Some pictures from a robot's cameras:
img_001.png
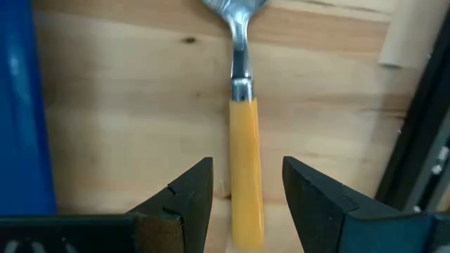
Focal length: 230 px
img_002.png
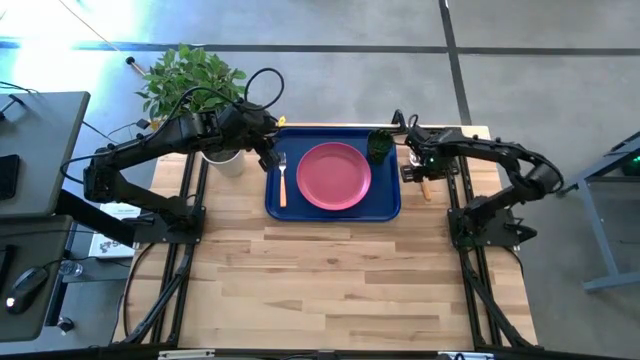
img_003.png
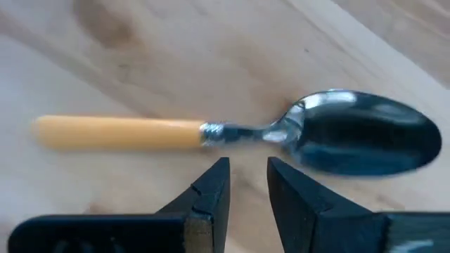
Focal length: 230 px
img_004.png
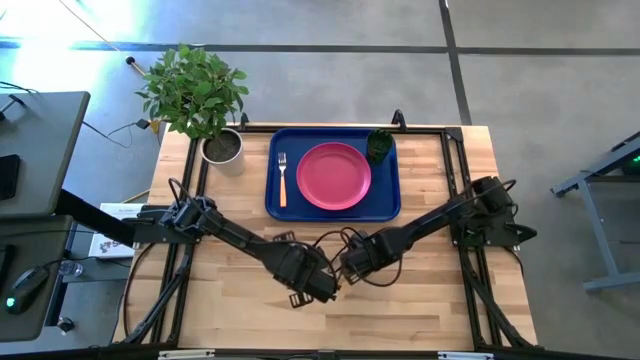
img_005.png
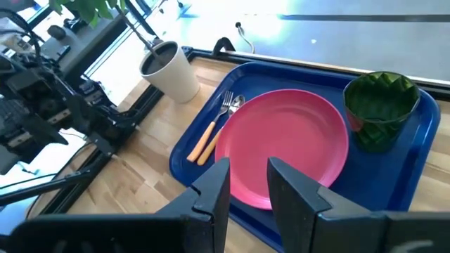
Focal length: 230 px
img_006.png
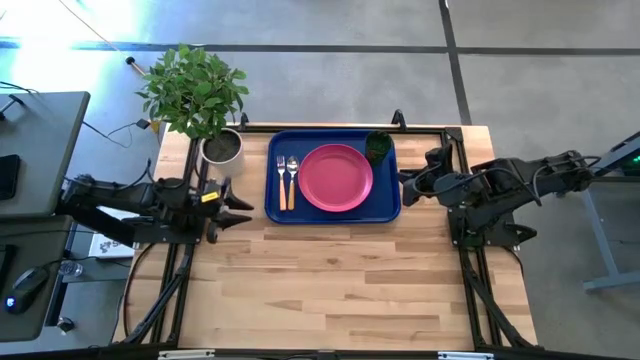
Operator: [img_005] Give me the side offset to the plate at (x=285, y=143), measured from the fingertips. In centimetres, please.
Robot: Right: 10.1cm
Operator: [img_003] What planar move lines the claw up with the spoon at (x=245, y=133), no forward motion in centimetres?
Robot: Left: 0.3cm, up: 1.2cm
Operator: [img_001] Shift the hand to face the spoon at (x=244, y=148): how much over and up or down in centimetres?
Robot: Left: 0.3cm, up: 0.3cm
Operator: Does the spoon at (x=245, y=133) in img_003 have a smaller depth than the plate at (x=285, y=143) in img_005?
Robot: Yes
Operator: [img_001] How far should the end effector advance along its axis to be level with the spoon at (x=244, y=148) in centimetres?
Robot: 1.2cm
